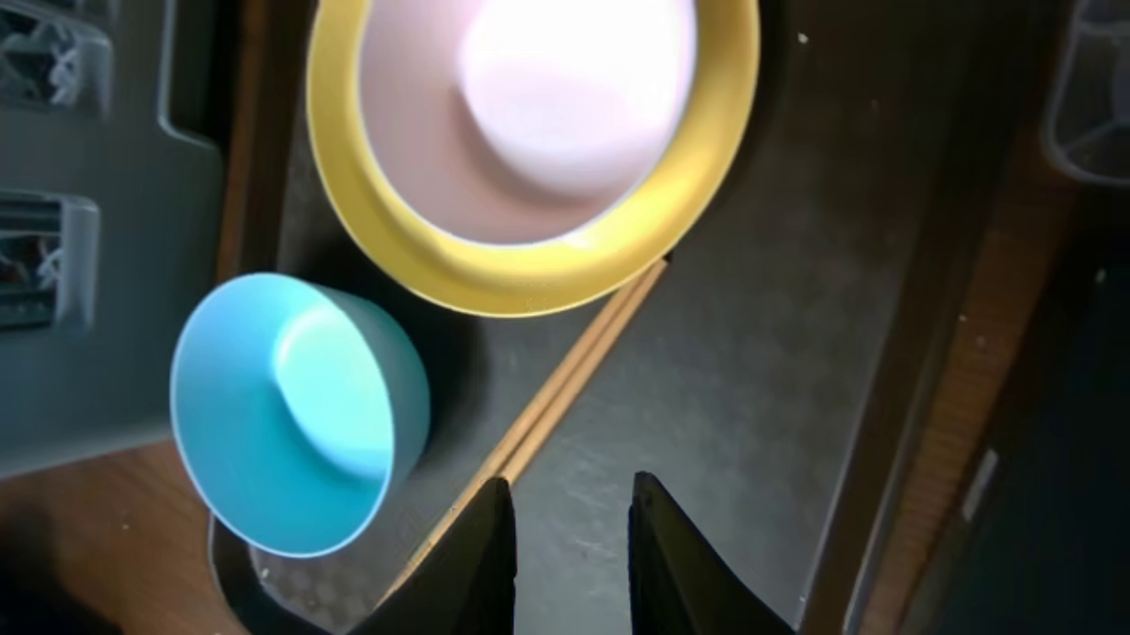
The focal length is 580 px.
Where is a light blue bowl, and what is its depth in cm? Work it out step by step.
Position in the image: (301, 381)
Opposite edges: (172, 382), (419, 456)
Span in pixels = √((419 - 172)² + (456 - 382)²) = 258 px
Real span ≈ 11.6 cm
Distance = focal length × real span / span in pixels = 580 × 11.6 / 258 = 26.1 cm
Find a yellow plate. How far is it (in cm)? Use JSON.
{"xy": [507, 281], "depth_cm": 23.7}
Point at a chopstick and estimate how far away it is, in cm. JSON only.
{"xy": [532, 429], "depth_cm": 24.7}
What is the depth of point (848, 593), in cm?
21.0
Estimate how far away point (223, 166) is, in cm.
29.2
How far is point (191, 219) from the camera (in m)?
0.285
